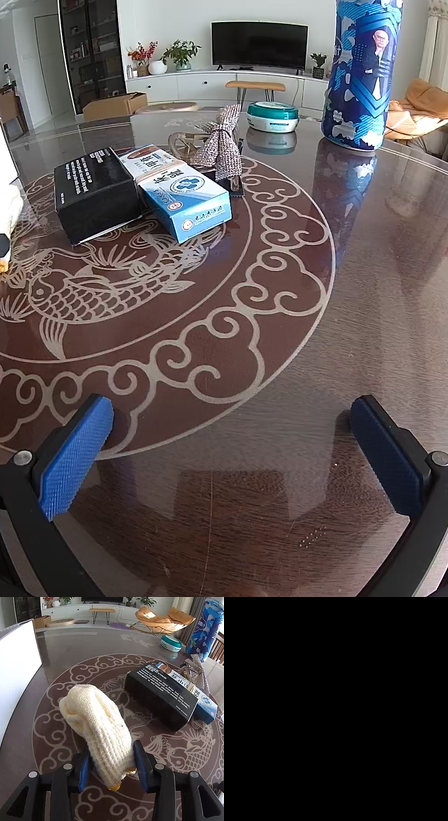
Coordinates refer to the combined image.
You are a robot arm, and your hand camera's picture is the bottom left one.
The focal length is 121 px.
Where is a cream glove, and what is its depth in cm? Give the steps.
Location: (96, 722)
Endpoints: (87, 743), (123, 720)
Size in the image = √((123 - 87)² + (743 - 720)²) = 43 px
True size ≈ 3.9 cm
Distance = focal length × true size / size in the image = 121 × 3.9 / 43 = 11.0 cm
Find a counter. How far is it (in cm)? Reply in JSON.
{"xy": [80, 644], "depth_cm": 26.6}
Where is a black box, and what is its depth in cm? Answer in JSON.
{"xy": [160, 696], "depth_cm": 13.9}
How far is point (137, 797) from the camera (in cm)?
10.4
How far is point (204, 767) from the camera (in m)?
0.126
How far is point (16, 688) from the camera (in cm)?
14.3
